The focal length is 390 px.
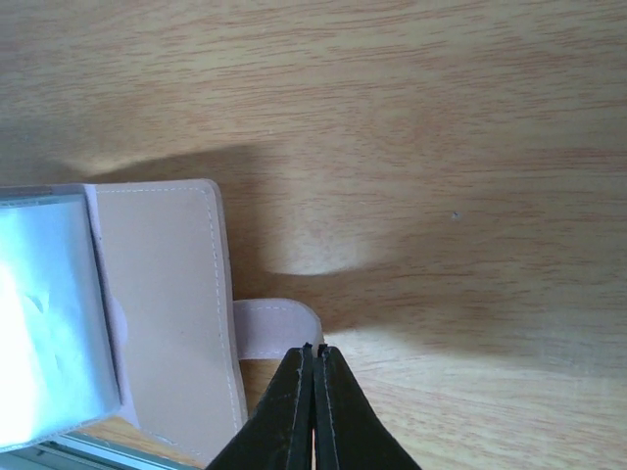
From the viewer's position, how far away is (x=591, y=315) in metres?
0.107

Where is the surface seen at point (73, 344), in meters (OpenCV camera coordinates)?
(-0.092, 0.043, 0.148)

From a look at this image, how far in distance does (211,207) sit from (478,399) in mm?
103

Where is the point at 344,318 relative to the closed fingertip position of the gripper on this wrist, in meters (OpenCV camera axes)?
(0.011, -0.004, 0.036)

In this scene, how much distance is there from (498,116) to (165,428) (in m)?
0.159

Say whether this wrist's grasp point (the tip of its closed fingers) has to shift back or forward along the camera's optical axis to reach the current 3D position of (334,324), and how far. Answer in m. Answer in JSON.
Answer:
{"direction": "forward", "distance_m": 0.038}

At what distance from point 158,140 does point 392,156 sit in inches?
3.41

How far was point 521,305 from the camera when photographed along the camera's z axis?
0.369 feet

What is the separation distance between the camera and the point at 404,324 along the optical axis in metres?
0.125

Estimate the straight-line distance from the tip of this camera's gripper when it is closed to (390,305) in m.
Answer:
0.041

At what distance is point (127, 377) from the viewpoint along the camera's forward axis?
15.5cm

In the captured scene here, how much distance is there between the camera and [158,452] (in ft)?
0.570

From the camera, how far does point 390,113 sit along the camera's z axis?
115mm

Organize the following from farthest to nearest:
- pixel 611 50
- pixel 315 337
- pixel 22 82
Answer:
pixel 22 82
pixel 315 337
pixel 611 50

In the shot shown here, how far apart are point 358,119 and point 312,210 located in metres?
0.032

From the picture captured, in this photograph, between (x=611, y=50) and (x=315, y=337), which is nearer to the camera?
(x=611, y=50)

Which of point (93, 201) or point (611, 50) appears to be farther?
point (93, 201)

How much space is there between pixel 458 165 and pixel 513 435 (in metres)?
0.086

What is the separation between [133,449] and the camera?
18.1 cm

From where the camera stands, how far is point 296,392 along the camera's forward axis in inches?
2.79

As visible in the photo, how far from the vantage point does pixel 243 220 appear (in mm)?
138

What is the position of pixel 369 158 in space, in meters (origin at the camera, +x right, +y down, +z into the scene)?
(0.018, -0.023, 0.119)

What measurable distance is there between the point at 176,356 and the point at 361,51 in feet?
0.382

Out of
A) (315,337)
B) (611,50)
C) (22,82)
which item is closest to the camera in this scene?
(611,50)

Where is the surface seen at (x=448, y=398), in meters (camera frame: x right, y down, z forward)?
(0.045, 0.054, 0.125)

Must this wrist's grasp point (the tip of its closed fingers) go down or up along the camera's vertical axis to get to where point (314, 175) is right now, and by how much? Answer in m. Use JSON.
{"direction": "up", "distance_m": 0.052}
